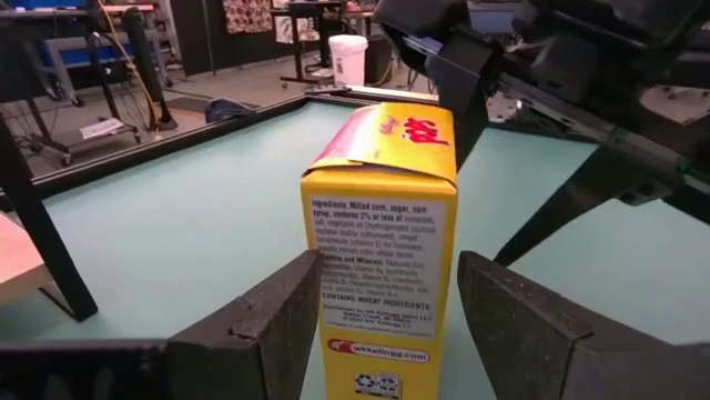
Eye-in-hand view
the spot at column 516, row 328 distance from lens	0.07 m
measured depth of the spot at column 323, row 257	0.11 m
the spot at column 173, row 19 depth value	4.96 m
